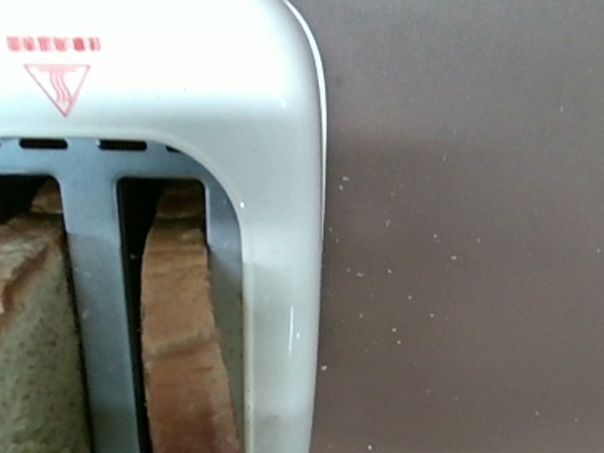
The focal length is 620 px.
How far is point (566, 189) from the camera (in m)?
0.33
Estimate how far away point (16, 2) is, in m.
0.15
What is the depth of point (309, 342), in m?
0.20
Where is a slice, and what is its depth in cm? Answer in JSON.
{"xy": [195, 439], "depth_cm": 13.8}
